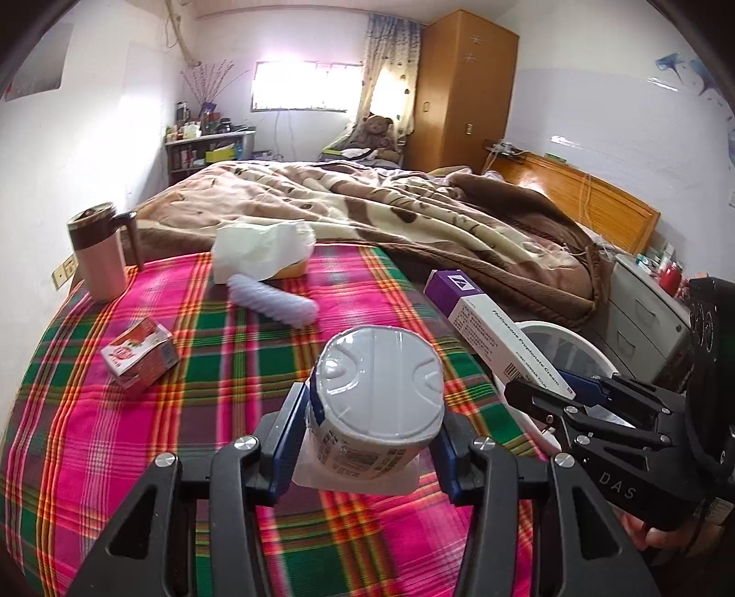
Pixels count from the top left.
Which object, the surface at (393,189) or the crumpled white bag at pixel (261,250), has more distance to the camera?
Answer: surface at (393,189)
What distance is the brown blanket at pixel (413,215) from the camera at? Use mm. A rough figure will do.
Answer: 746
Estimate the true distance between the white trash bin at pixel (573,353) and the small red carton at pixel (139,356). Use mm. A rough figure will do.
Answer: 565
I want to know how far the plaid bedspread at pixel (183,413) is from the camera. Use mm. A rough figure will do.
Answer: 199
